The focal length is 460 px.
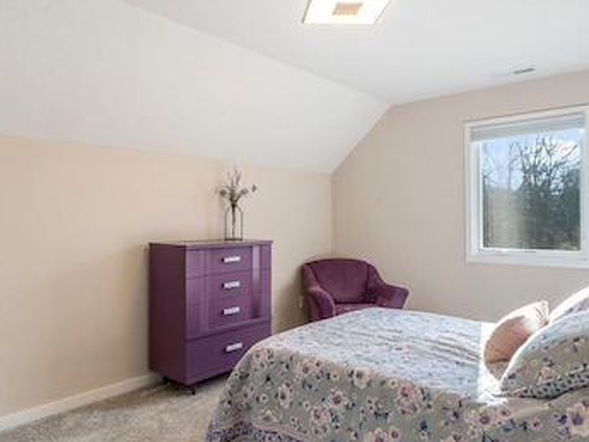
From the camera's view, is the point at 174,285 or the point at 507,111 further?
the point at 507,111

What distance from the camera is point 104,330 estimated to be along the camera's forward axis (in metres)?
3.17

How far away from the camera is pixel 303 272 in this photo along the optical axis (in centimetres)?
481

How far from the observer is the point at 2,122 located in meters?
2.57

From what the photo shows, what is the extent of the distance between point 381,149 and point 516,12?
223 cm

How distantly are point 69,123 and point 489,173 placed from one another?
360 cm

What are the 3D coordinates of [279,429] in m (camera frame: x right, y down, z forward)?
(-0.09, 1.02, 2.25)

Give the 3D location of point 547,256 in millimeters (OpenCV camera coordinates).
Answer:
(2085, 298, 4057)

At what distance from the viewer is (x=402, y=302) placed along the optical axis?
4.39 meters

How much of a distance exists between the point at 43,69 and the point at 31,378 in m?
1.91

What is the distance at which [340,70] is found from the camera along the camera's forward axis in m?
3.70

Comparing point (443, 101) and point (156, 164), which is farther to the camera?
point (443, 101)

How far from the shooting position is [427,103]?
4.60 m

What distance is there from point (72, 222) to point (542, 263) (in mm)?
3751

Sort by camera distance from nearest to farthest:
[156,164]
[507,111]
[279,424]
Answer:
[279,424] → [156,164] → [507,111]

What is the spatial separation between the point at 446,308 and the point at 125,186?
3136mm

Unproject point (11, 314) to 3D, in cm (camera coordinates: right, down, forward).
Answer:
(-176, 58, 266)

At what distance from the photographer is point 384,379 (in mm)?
2005

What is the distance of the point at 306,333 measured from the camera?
2.65 metres

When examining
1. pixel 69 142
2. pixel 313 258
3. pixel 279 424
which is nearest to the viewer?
pixel 279 424

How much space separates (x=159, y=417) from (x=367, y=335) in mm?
1446

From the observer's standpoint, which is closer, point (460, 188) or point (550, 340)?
point (550, 340)

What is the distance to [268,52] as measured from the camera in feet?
10.6
